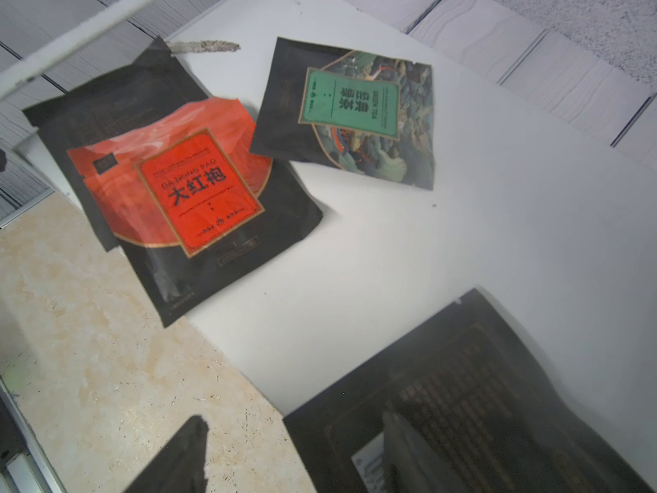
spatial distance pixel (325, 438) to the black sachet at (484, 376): 61 millimetres
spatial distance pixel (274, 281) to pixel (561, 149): 157 millimetres
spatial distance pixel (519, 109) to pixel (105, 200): 214 millimetres
